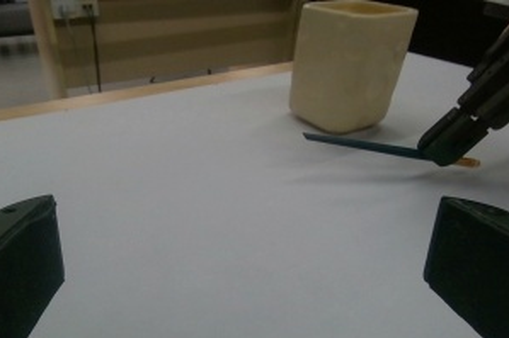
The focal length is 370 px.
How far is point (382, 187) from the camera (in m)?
0.291
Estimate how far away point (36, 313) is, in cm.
8.1
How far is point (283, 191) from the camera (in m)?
0.288
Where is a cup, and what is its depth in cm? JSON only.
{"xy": [356, 31], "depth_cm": 30.8}
